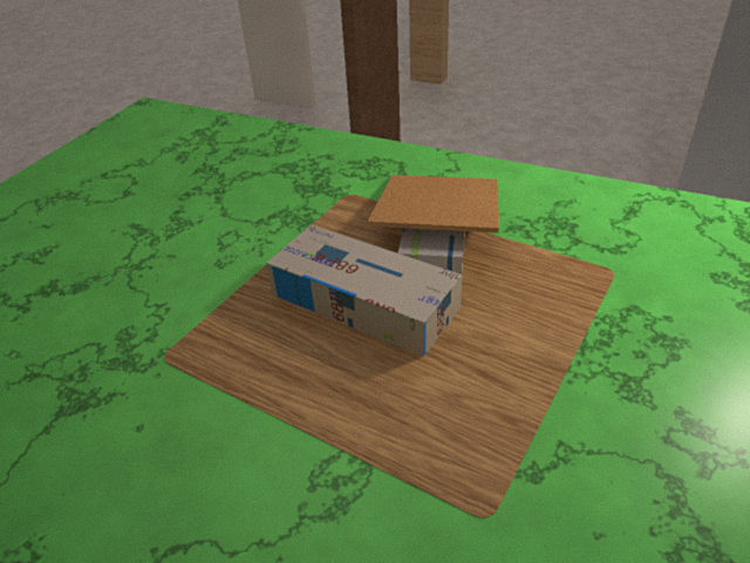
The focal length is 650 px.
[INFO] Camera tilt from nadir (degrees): 50°
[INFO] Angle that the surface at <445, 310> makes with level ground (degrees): 90°
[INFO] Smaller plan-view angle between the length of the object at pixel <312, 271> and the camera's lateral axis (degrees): 32°
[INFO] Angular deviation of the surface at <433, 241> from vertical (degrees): 90°
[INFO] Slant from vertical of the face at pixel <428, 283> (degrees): 90°
